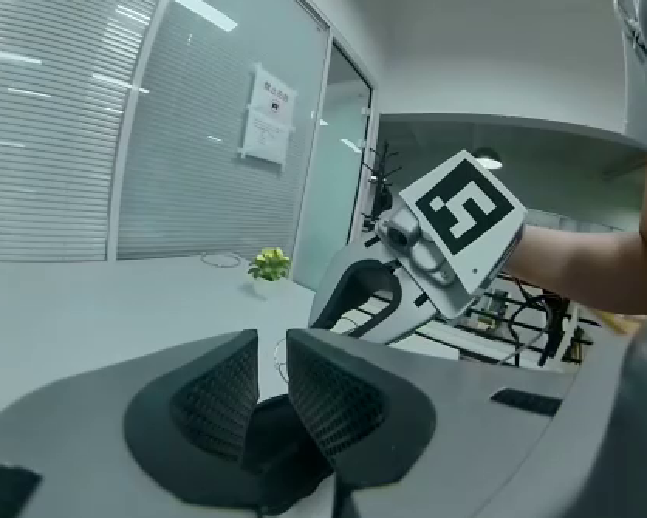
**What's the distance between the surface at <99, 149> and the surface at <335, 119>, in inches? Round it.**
The estimated distance from the surface at <335, 119> to the surface at <99, 149> is 61 inches.

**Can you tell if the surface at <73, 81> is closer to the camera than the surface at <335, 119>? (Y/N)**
Y.

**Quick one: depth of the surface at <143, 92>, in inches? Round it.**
From the viewpoint of this photo, the surface at <143, 92> is 20 inches away.

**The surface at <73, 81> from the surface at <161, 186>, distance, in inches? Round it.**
The surface at <161, 186> lies at a distance from the surface at <73, 81> of about 19 inches.

